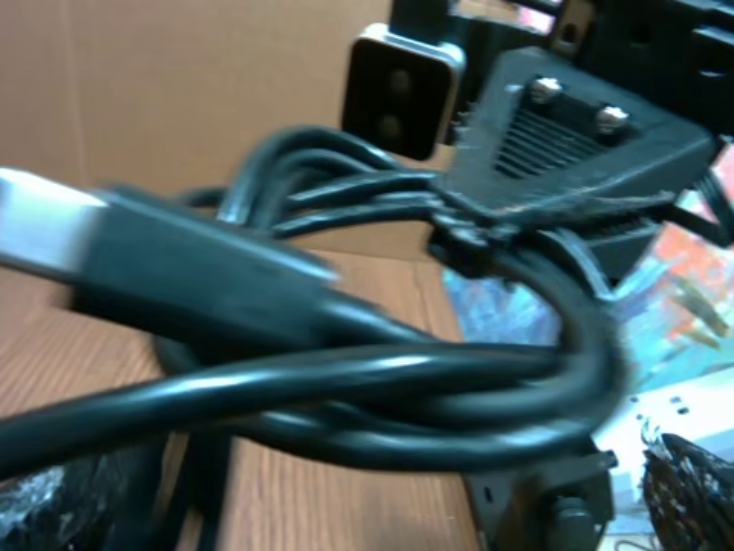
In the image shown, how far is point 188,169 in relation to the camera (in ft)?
2.61

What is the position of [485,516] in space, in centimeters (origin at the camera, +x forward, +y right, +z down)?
(44.6, 10.9, 22.1)

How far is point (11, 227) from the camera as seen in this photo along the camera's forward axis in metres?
0.07

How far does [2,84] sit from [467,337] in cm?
86.8

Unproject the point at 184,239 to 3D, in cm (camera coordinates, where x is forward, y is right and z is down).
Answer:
(6.7, -2.4, -0.5)

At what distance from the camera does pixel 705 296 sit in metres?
1.02

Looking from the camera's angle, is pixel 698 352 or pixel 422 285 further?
pixel 698 352

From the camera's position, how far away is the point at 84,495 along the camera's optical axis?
0.253ft

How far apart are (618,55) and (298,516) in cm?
43.7

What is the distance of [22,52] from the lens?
705 mm

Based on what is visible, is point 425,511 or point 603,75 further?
point 425,511

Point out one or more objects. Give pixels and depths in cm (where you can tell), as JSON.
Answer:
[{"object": "silver-tipped plug", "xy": [25, 230], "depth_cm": 6.7}, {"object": "cables", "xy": [376, 381]}]

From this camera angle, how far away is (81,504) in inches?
3.03

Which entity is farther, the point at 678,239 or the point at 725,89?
the point at 678,239

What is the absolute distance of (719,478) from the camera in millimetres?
70

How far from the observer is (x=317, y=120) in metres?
0.76

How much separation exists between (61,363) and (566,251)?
599 mm

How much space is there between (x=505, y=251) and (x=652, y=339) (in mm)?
1147
